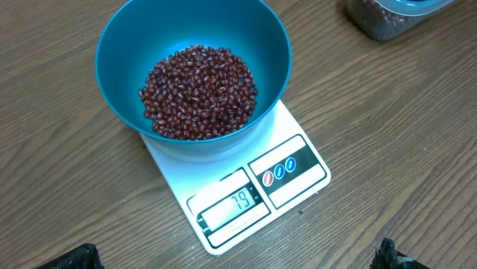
Give me the side offset to the blue bowl @ [135, 53], measured from the fingertips. Give it in cm.
Answer:
left 10.6 centimeters
Please say if the white scale @ [258, 189] is on the left or right of the tool.
Answer:
right
How far must you still advance to be level with the blue bowl @ [135, 53], in cm?
Answer:
23.3 centimeters
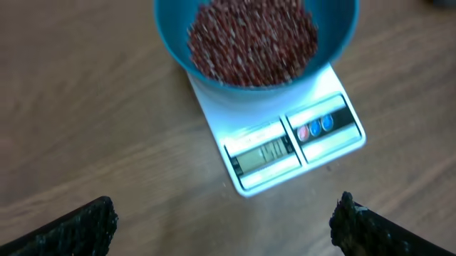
Give me the side offset to the scale @ [286, 153], measured from the fingertips. Give it in cm.
Answer:
right 6.1 centimeters
Please say if the bowl @ [171, 32] is on the left or right of the tool.
Answer:
left
How far must you still advance to be level with the bowl @ [171, 32], in cm?
Answer:
15.7 centimeters
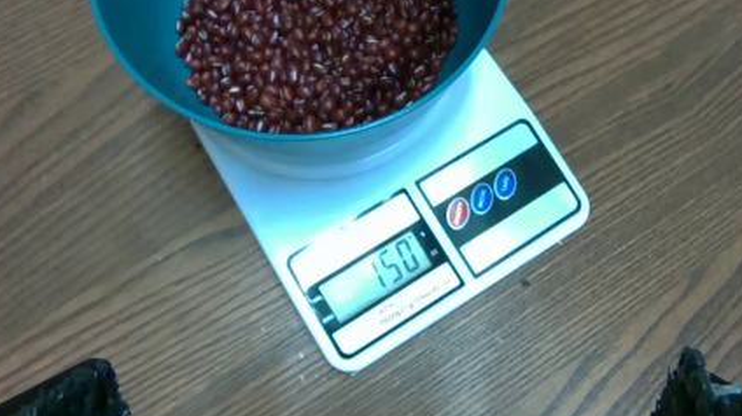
Give me the side offset to the scale @ [522, 138], measured from the fingertips. Give it in cm.
Answer:
right 6.2 centimeters
Please say if the beans @ [314, 18] is on the left or right of the tool.
Answer:
left
How far must you still advance to be level with the display @ [396, 264], in cm?
Answer:
16.1 centimeters
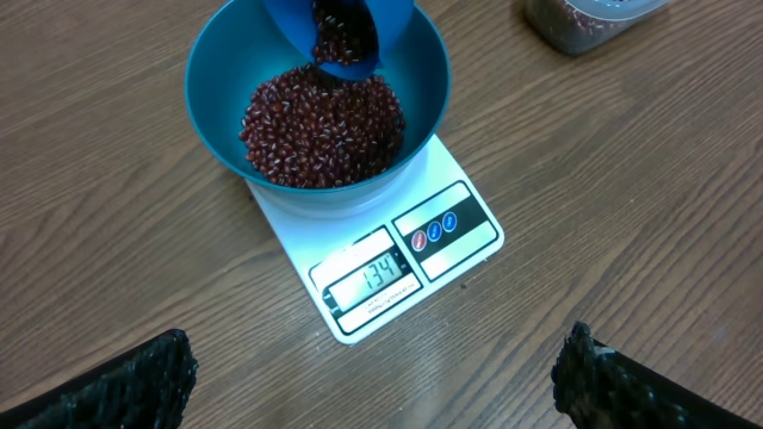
Give me the side offset to the display @ [376, 280], measured from the fingertips. Give it in cm.
Answer:
left 0.5 centimeters
Please say if the beans @ [322, 125] is on the left or right of the tool.
Answer:
left
How far must you still advance to be level with the scale @ [298, 227], in cm?
Answer:
19.1 centimeters
